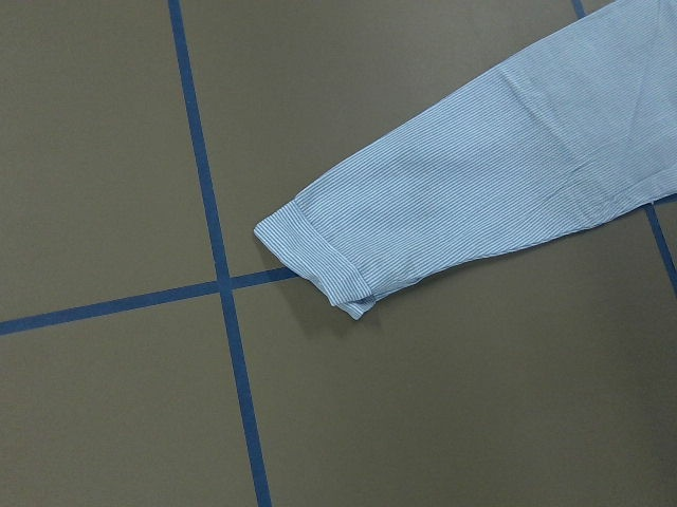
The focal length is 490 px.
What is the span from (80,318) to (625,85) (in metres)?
0.55

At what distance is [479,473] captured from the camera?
393 millimetres

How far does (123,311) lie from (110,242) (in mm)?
56

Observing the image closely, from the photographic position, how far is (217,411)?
375 millimetres

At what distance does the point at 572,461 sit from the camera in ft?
1.33

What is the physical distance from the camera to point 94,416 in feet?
1.19

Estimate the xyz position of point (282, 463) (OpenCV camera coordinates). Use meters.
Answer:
(-0.043, 0.157, 0.374)

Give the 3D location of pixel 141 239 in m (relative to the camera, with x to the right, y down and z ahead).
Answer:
(-0.158, -0.014, 0.393)

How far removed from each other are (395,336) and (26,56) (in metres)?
0.39

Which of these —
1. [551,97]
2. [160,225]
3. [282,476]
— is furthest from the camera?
[551,97]

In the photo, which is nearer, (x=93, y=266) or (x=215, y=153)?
(x=93, y=266)

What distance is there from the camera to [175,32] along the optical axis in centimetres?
43.5

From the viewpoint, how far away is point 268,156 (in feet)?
1.39

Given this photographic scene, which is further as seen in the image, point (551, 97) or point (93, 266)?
point (551, 97)

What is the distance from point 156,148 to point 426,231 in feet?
0.79

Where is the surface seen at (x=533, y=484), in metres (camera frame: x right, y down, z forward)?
(0.157, 0.185, 0.397)

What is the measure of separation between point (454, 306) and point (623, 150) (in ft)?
0.78

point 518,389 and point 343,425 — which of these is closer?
point 343,425

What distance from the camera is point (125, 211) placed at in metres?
0.40

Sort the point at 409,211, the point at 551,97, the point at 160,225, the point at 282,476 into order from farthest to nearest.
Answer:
1. the point at 551,97
2. the point at 409,211
3. the point at 160,225
4. the point at 282,476

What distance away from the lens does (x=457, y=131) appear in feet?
1.48

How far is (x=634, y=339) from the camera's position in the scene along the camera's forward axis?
0.44 meters

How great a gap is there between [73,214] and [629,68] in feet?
1.78
